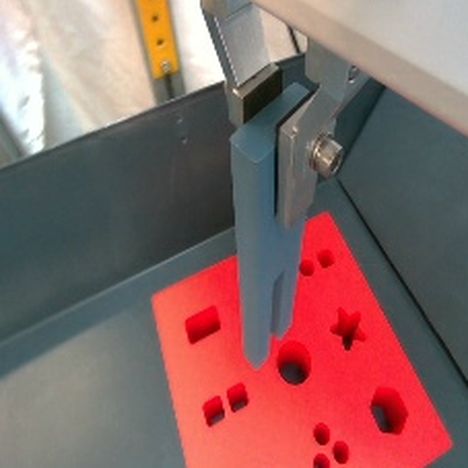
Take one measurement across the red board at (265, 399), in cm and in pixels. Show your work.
Real size ≈ 22.7 cm
Opposite edges: (181, 440), (397, 337)
Size in the image = √((397 − 181)² + (440 − 337)²) = 239 px
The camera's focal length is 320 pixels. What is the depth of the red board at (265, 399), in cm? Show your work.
Depth = focal length × real size ÷ size in the image = 320 × 22.7 ÷ 239 = 30.4 cm
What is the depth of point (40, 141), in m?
0.380
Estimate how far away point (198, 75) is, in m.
0.417
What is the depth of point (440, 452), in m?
0.286
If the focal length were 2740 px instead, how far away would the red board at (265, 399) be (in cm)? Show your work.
Depth = focal length × real size ÷ size in the image = 2740 × 22.7 ÷ 239 = 260.2 cm
